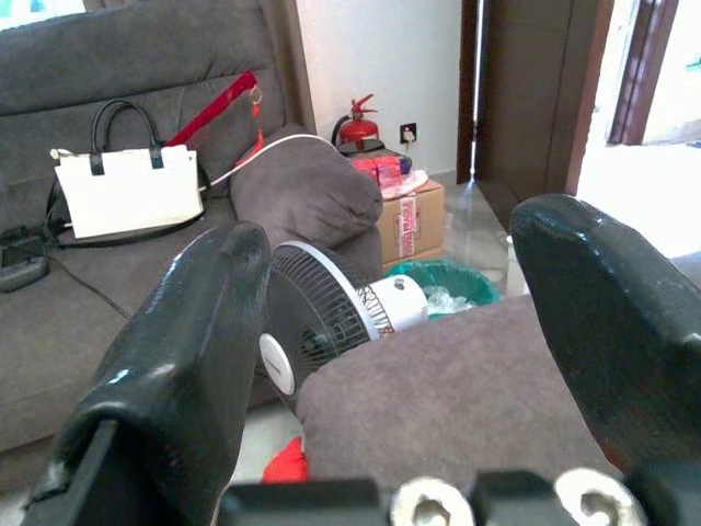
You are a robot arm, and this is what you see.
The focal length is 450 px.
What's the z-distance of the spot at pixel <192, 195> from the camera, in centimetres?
107.3 centimeters
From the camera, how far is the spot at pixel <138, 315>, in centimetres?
6.4 centimeters
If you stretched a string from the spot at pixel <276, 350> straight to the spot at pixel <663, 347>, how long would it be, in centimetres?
65.0 centimeters
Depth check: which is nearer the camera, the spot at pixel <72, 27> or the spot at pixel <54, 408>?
The spot at pixel <54, 408>
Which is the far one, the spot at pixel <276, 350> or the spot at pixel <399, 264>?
The spot at pixel <399, 264>
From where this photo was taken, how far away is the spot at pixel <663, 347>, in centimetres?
5.8 centimeters
